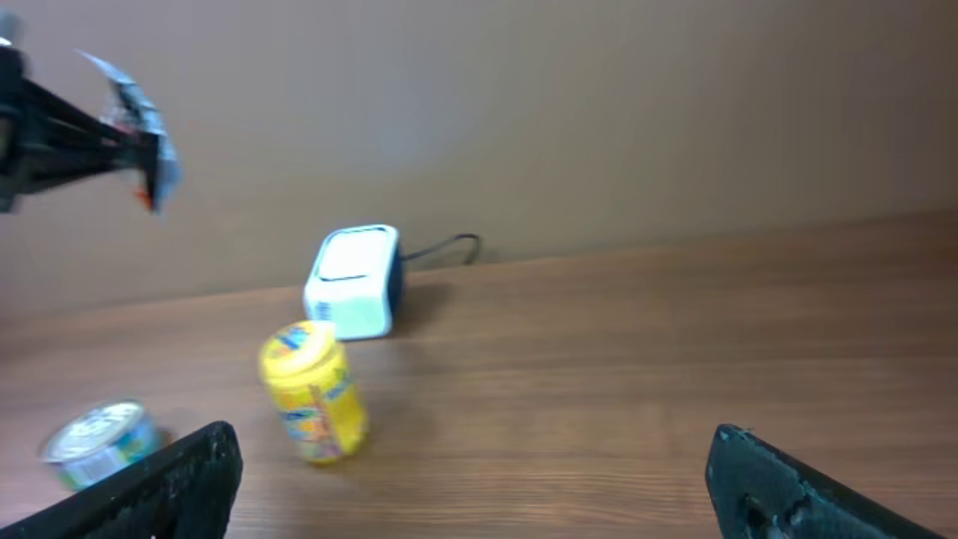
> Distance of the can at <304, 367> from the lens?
about 32.8 cm
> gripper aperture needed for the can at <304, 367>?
about 5.5 cm
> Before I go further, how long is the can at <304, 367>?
about 10.2 cm
